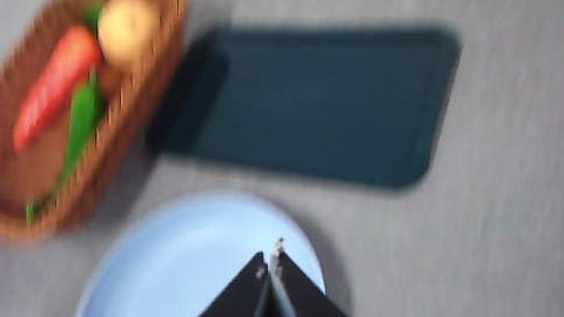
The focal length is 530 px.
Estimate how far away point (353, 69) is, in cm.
46.5
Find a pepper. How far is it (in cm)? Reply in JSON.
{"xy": [87, 106], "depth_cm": 51.5}
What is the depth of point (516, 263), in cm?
34.2
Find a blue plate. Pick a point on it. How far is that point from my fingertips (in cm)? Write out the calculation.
Where the fingertips would meet: at (274, 290), depth ≈ 12.3 cm
Blue plate: at (170, 265), depth ≈ 43.8 cm
Ahead = object depth − fingertip depth = 43.8 − 12.3 = 31.5 cm
Right of the fingertips ≈ -8.3 cm
Down from the fingertips ≈ 5.5 cm
Total distance = √(ahead² + right² + down²) = √(31.5² + (-8.3)² + 5.5²) = 33.0 cm
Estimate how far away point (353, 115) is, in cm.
44.1
